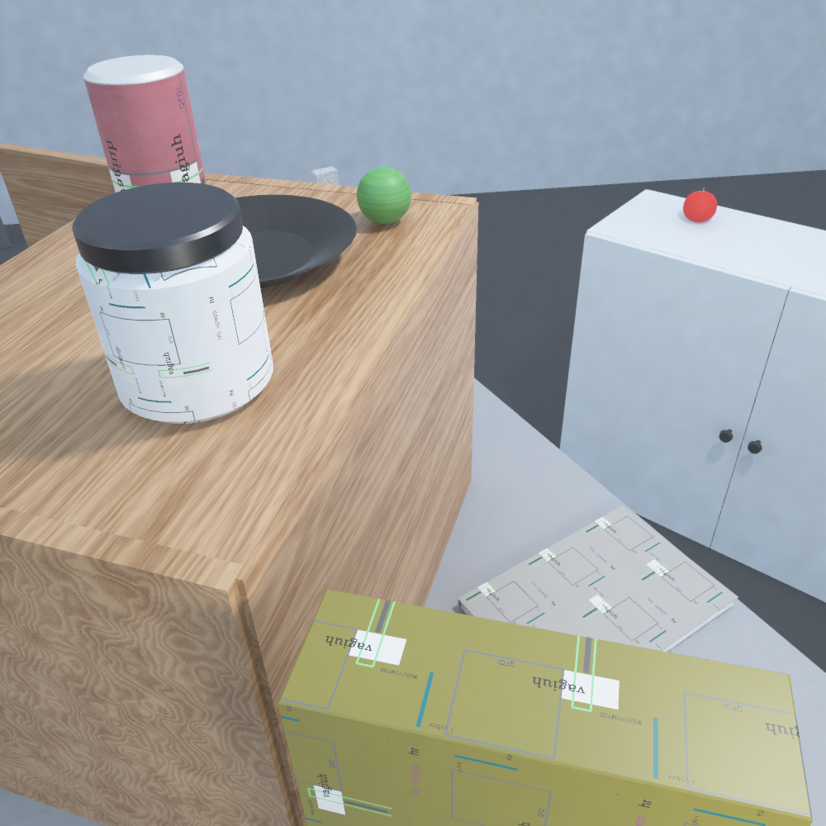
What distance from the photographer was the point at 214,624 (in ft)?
1.089

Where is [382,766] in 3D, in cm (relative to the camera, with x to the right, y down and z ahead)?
(-1.2, 13.7, 29.6)

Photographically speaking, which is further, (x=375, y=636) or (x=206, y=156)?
(x=206, y=156)

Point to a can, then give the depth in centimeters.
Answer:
(144, 121), 57.2 centimeters

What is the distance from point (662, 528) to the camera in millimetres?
1854

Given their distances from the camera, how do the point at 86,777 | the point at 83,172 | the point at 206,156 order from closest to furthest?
the point at 86,777, the point at 83,172, the point at 206,156

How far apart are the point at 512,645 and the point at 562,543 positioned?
439mm

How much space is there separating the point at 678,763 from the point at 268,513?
0.640 feet

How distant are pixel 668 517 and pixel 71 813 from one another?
154.3cm

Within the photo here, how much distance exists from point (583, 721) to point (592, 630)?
1.279 ft

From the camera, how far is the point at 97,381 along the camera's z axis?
438 mm

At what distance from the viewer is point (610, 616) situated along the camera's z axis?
0.659 m

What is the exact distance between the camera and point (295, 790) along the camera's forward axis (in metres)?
0.427

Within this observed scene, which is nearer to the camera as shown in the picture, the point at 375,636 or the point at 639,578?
the point at 375,636

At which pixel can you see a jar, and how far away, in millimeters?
(175,300), 354 millimeters

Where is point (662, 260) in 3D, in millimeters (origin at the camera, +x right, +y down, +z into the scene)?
(496, -303, 1508)

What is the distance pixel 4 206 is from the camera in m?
3.393

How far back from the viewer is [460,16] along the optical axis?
3.118m

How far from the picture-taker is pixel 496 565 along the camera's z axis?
0.725m
